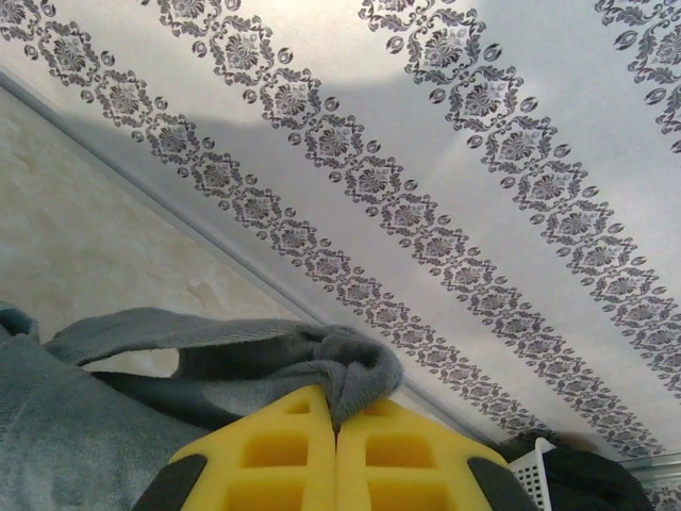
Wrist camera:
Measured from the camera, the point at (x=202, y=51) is 0.383 m away.
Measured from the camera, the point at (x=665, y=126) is 0.364 m away.
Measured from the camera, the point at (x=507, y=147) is 0.400 m away.
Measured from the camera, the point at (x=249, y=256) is 0.551 m away.
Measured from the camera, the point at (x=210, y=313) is 0.473 m away.
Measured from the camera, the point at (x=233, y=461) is 0.063 m away.
